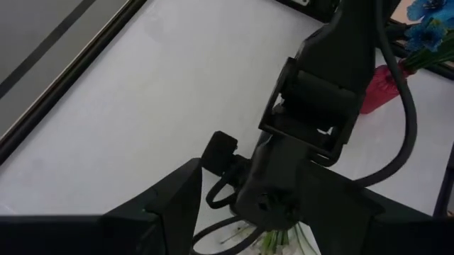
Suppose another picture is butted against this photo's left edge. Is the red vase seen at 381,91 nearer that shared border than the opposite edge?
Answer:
No.
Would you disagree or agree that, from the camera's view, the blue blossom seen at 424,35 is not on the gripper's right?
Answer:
Disagree.
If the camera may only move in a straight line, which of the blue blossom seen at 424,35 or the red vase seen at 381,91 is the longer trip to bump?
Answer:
The red vase.
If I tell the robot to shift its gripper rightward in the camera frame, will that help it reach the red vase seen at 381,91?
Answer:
Yes.
